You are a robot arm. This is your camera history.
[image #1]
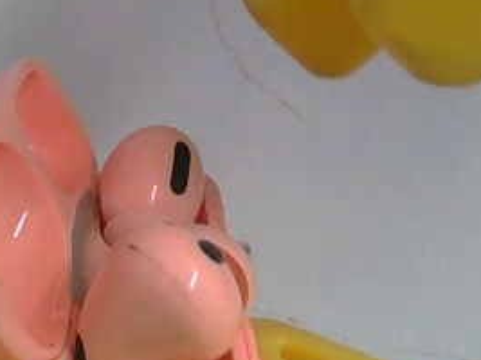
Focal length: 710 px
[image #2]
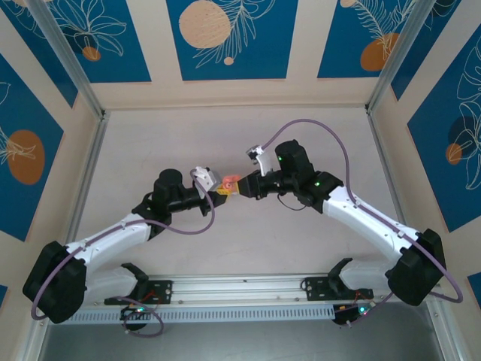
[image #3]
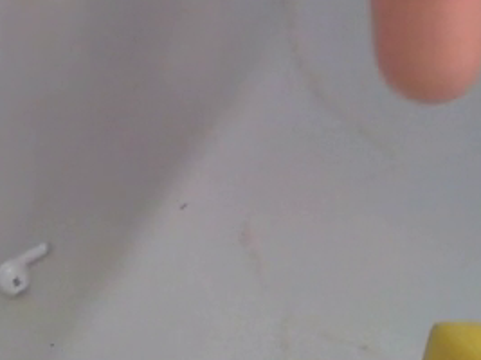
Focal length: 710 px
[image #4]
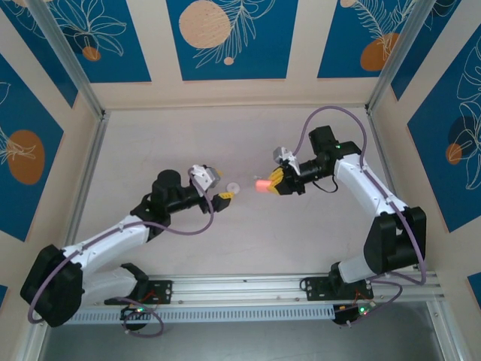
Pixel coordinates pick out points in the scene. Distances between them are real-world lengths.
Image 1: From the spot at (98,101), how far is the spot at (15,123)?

33.0 centimeters

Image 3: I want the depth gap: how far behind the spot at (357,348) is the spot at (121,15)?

16.4 centimeters

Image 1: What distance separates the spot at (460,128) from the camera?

41.3 centimeters

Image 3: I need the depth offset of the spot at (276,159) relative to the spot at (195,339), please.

7.8 centimeters

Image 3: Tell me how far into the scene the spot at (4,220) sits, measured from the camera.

36.1 centimeters

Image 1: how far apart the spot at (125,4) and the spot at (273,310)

24.4 centimeters

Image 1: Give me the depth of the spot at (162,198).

8.7 centimeters

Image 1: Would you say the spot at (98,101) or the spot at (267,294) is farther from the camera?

the spot at (98,101)

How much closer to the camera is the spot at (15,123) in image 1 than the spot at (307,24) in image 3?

41.0 centimeters

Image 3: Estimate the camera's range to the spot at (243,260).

35.4 centimeters

